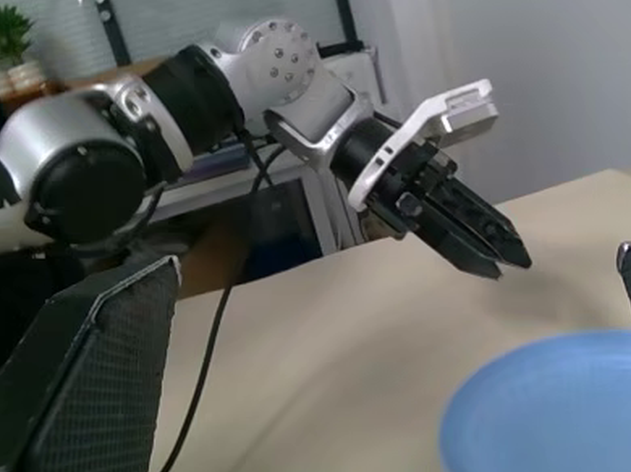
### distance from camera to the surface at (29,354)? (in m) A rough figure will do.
About 0.07 metres

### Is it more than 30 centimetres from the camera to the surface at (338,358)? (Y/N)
Y

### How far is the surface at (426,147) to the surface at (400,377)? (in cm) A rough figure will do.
About 17 centimetres

